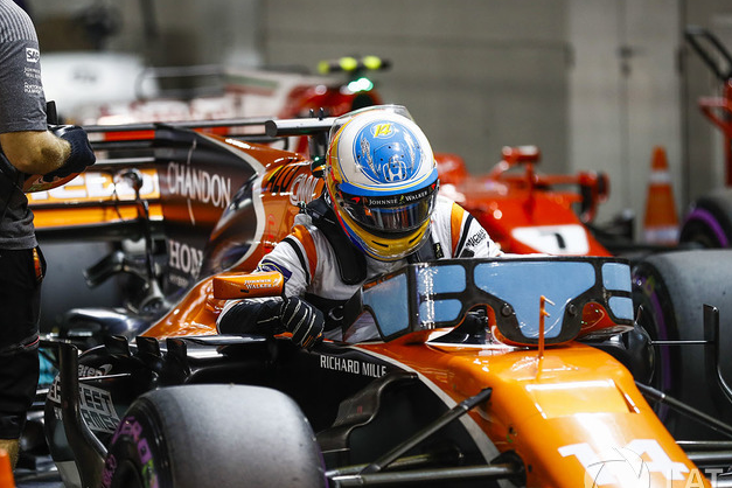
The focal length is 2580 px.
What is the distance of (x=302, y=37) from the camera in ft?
92.9

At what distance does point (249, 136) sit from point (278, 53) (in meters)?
16.3

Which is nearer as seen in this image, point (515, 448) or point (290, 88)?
point (515, 448)

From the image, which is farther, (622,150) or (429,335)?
(622,150)

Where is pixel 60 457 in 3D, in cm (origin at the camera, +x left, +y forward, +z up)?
(102, 865, -71)

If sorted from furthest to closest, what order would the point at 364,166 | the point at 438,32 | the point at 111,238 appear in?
the point at 438,32 > the point at 111,238 > the point at 364,166

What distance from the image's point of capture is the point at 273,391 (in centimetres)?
610

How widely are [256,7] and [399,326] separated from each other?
2121 centimetres

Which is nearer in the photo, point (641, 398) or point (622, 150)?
point (641, 398)

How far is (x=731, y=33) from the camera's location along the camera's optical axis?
97.7 feet

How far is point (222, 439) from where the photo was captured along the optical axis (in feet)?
18.6

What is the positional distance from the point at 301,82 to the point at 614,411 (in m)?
15.9

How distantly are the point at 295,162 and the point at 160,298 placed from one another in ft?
4.53

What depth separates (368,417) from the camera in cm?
690

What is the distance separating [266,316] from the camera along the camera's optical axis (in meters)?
7.42

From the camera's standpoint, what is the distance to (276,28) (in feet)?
92.0

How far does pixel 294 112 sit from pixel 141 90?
10127 millimetres

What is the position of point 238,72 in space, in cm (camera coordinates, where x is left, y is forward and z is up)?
(113, 2285, 151)

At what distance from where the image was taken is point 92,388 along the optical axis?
8.63m

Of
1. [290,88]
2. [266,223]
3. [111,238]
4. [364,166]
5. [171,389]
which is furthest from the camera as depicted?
[290,88]

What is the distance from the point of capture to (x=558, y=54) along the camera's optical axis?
99.8 feet

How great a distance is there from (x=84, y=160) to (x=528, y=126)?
23.2m

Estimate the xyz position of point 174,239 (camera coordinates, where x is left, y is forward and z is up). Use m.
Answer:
(0.86, 11.54, 0.02)
